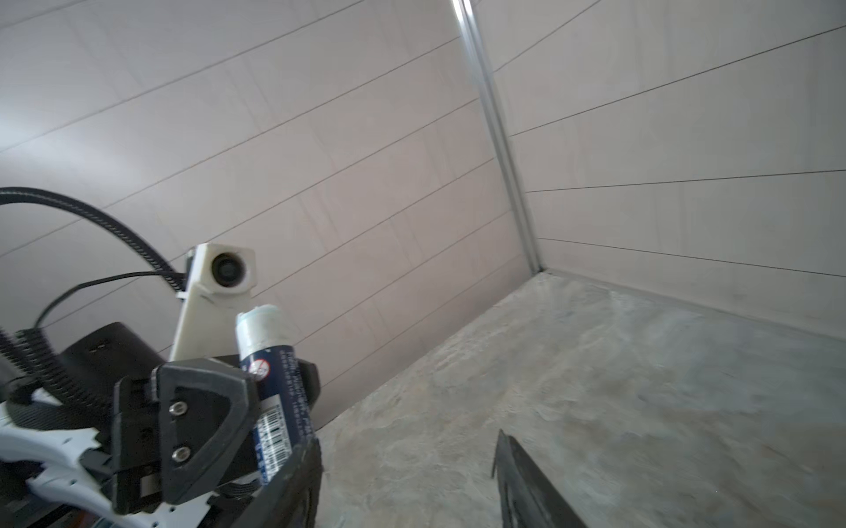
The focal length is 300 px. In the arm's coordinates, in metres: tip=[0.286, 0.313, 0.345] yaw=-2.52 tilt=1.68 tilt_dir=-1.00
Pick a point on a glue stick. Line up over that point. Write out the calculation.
Glue stick: pixel (274, 379)
Where the gripper would land: below the picture
Error right in the picture ≈ -0.056 m
Error up in the picture ≈ 0.044 m
Picture right, in the arm's axes = (cos(yaw), sin(yaw)) = (cos(-2.52), sin(-2.52)) = (-0.813, -0.582)
Picture up, in the arm's axes = (-sin(yaw), cos(yaw)) = (0.582, -0.813)
Move = error right * picture right + error up * picture up = -0.056 * (-0.813, -0.582) + 0.044 * (0.582, -0.813) = (0.071, -0.003) m
Goal = tip + move = (0.286, 0.313) + (0.071, -0.003) = (0.357, 0.310) m
Length of the move = sqrt(0.071^2 + (-0.003)^2) = 0.071 m
Lined up before the move (within 0.02 m)? 0.071 >= 0.02, so no
